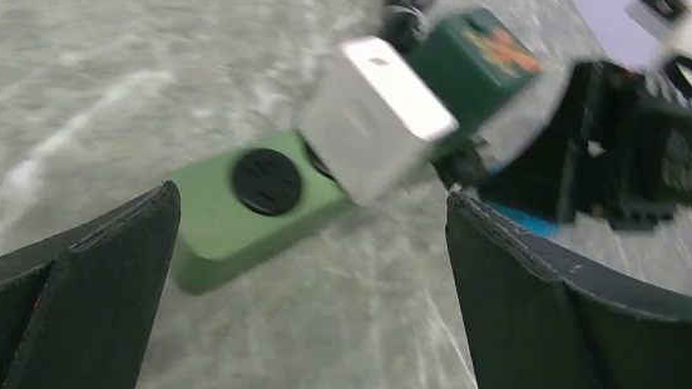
If the robot visits the white adapter first and then the strip, which way does it travel between them, left or right?
left

Sweeping the gripper from the image's left edge toward its right edge, which object does it meet first, the strip or the white adapter?
the strip

Cropping slivers off the image's lower edge, which object is lost sooner, the empty round socket or the white adapter?
the empty round socket

